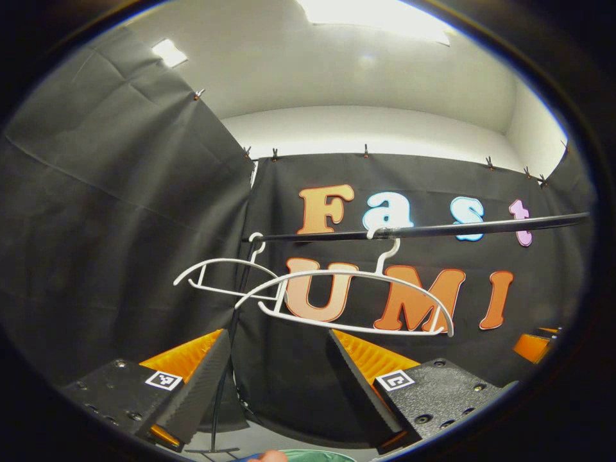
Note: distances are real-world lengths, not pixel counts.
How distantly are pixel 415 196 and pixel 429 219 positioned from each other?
0.342 feet

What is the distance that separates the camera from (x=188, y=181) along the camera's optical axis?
1.497ft

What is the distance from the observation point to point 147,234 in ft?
1.110

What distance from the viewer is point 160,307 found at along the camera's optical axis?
346 mm

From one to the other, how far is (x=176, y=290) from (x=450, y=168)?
97.9 centimetres

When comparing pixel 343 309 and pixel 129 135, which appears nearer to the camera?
pixel 129 135

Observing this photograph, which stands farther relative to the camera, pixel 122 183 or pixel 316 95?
pixel 316 95

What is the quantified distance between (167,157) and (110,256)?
0.959ft

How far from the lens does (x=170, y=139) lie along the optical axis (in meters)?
0.374

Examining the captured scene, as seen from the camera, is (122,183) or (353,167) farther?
(353,167)

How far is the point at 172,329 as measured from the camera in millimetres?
362

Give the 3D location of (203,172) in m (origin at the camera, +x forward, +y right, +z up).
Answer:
(0.509, -0.291, 0.191)

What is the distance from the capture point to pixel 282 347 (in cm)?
53.4

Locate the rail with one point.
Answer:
(423,229)

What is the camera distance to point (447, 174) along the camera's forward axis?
60.0cm

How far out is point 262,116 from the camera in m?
1.667

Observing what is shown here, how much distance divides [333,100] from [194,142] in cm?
170.3

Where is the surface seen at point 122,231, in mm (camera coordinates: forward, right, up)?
(275, -353, -1)
